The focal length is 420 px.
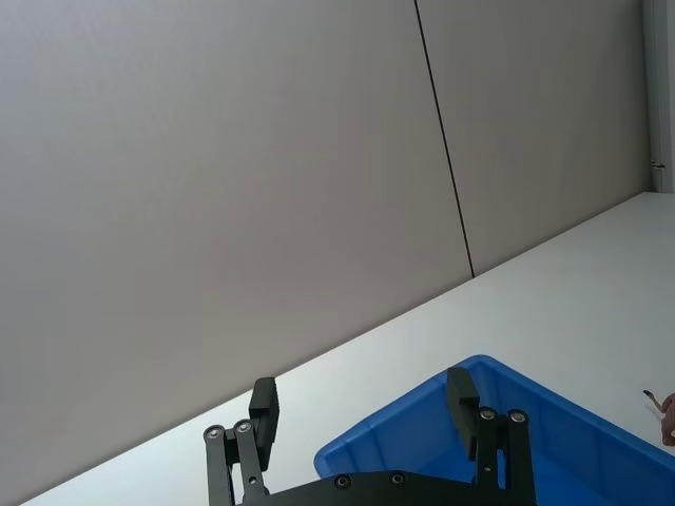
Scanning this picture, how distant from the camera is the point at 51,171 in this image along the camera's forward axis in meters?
0.43

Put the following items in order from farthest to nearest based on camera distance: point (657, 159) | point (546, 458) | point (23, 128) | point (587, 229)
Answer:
point (657, 159) → point (587, 229) → point (23, 128) → point (546, 458)

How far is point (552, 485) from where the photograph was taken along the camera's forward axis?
316 millimetres

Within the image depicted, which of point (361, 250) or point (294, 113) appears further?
point (361, 250)

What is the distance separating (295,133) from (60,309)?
1.117 feet

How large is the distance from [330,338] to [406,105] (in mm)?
349

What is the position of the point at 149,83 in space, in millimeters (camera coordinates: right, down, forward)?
(-209, -180, 454)

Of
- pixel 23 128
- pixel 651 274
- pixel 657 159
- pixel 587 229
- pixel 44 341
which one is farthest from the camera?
pixel 657 159

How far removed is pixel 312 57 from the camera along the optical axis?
0.52 m

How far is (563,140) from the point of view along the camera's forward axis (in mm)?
701

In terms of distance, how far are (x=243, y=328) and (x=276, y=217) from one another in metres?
0.15

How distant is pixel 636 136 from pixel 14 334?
1.00m

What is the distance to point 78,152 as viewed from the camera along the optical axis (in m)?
0.44

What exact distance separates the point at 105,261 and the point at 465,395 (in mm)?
440

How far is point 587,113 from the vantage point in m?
0.71

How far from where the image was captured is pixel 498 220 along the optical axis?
68.5 cm

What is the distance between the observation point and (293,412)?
488 mm

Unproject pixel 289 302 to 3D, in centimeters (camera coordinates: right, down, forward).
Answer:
(-6.8, 7.5, 56.8)

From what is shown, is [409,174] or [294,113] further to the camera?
[409,174]

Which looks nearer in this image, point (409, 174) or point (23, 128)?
point (23, 128)

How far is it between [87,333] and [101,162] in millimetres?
196

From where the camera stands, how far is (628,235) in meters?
0.65

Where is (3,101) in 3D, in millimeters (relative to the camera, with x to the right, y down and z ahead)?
(-333, -144, 408)
